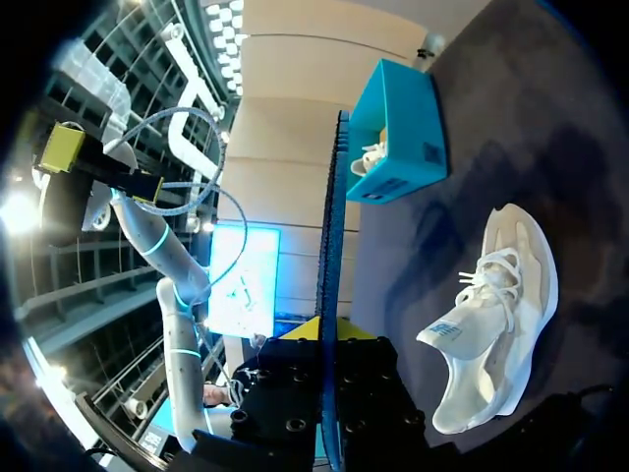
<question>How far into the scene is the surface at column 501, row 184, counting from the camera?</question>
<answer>22.0 cm</answer>
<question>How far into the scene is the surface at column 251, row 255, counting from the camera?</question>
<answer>176.4 cm</answer>
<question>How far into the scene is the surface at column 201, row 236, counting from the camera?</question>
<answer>553.8 cm</answer>
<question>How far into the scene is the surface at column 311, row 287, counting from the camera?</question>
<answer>211.3 cm</answer>
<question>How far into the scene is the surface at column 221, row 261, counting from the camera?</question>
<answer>169.9 cm</answer>
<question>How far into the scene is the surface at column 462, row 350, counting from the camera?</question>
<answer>11.6 cm</answer>
